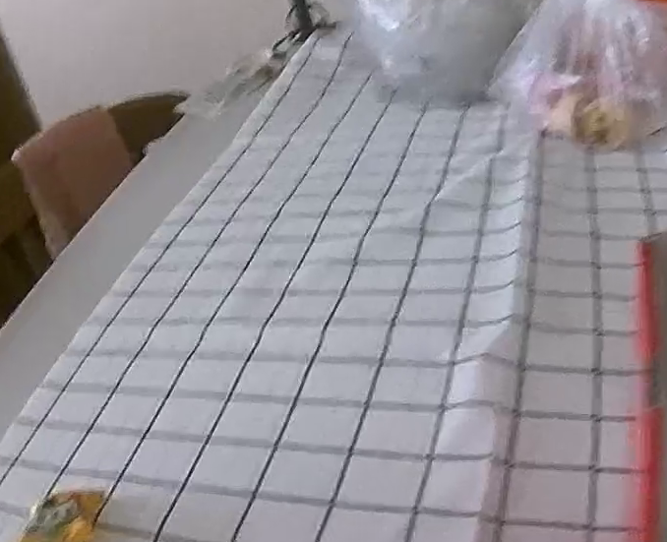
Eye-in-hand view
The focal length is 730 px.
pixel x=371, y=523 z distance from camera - 14.2 in
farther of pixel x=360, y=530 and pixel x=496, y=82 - Pixel x=496, y=82
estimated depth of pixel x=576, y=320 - 18.2 in
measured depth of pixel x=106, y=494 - 16.4 in
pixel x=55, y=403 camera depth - 19.8 in
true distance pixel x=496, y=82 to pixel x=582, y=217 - 9.1 in
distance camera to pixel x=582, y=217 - 22.0 in
